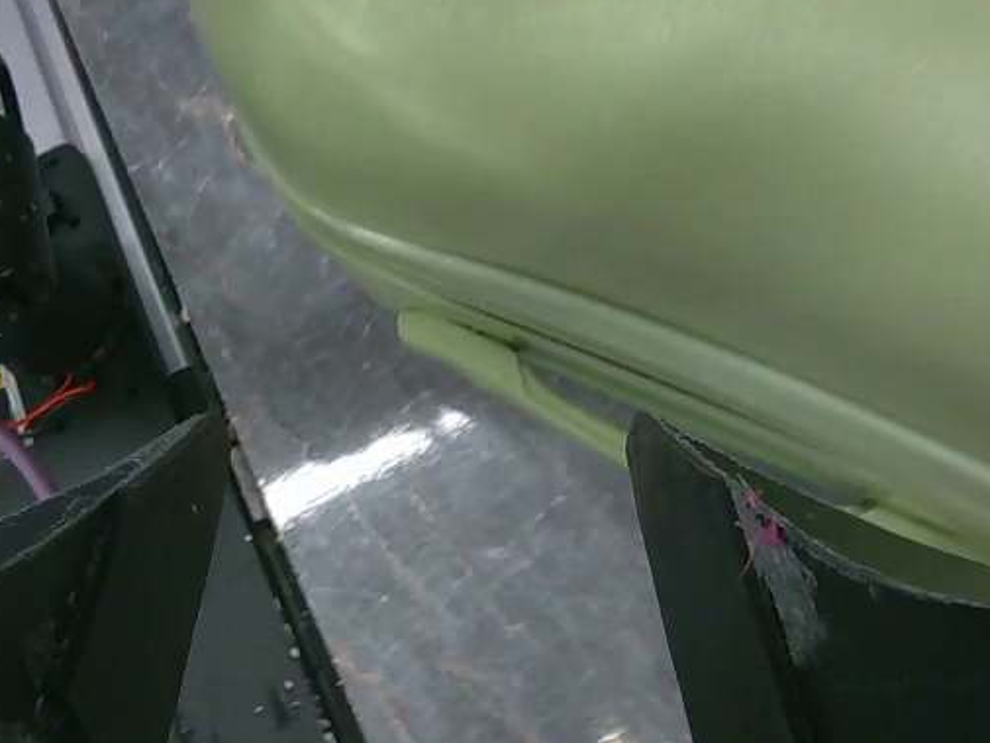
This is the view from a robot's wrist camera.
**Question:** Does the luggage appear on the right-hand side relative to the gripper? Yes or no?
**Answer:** yes

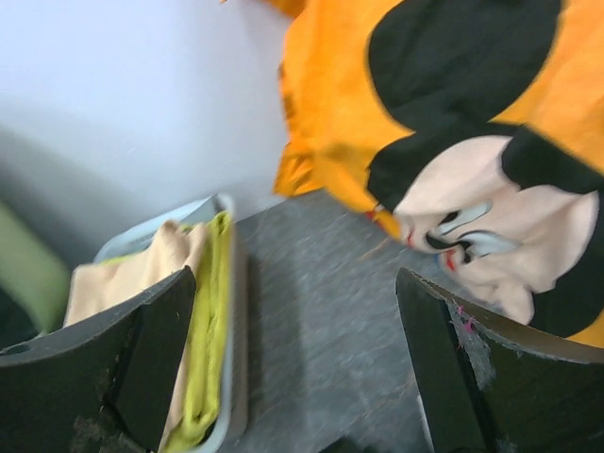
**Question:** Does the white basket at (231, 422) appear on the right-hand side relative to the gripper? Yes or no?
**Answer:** no

